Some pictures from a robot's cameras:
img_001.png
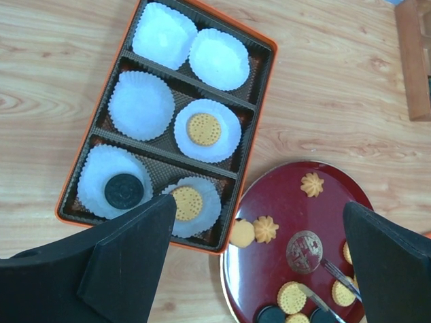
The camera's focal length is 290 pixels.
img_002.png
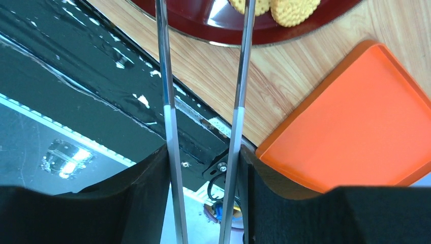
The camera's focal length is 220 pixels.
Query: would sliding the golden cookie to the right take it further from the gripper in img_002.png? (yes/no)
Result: yes
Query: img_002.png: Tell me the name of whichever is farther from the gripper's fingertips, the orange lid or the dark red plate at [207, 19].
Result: orange lid
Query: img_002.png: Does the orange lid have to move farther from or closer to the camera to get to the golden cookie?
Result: closer
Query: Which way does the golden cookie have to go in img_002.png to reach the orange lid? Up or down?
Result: down
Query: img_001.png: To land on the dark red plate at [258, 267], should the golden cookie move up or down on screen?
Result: down
